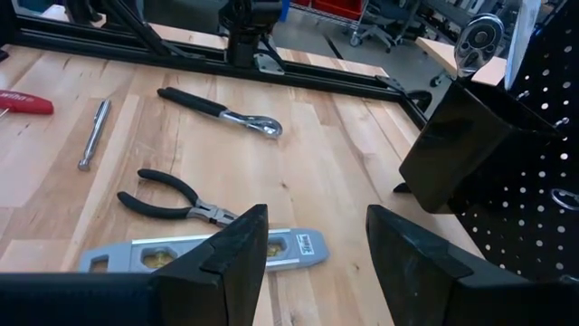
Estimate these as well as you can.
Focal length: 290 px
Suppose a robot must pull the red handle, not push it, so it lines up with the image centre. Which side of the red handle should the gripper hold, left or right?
Right.
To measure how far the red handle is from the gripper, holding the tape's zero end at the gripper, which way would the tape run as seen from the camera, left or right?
Left.
